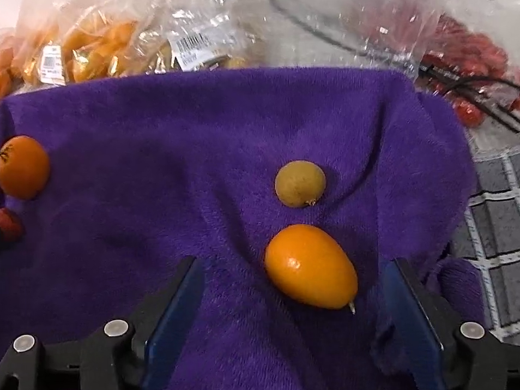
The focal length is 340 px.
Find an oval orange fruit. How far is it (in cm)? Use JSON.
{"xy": [304, 262], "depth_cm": 13.3}
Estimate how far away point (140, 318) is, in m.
0.074
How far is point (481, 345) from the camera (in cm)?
6.4
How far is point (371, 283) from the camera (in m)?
0.149
